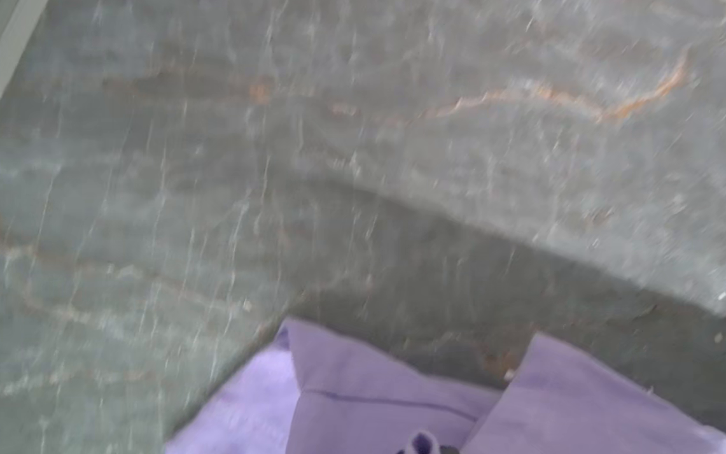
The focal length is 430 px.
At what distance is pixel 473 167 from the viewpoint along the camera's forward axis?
0.237 meters

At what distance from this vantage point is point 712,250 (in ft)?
0.792

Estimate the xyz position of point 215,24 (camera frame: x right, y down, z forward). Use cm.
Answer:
(-7.4, -9.8, 23.9)

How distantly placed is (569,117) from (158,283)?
0.240 meters

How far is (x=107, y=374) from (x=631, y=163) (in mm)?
299

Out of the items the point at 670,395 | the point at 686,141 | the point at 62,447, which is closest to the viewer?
the point at 62,447

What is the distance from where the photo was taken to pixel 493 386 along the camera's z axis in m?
0.218

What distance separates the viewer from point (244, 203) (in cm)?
22.5

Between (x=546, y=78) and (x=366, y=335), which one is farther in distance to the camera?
(x=546, y=78)

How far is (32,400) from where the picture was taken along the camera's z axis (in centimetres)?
20.5

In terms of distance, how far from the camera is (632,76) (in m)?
0.256

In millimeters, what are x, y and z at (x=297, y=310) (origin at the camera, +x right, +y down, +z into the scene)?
(-30, 39, 218)

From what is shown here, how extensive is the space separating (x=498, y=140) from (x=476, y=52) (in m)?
0.052

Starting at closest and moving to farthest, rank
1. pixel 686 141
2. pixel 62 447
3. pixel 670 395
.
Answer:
pixel 62 447 < pixel 670 395 < pixel 686 141

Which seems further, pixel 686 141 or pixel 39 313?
pixel 686 141

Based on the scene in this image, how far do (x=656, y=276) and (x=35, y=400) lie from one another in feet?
1.052

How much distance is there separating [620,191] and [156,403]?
0.885 feet

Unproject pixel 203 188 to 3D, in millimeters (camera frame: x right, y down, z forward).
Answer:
(-75, -17, 225)

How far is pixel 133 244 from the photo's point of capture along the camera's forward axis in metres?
0.219

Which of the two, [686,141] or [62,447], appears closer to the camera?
[62,447]

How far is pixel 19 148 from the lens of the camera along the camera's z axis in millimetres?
223

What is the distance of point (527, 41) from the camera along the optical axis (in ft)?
0.832

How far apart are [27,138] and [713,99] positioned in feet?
1.294
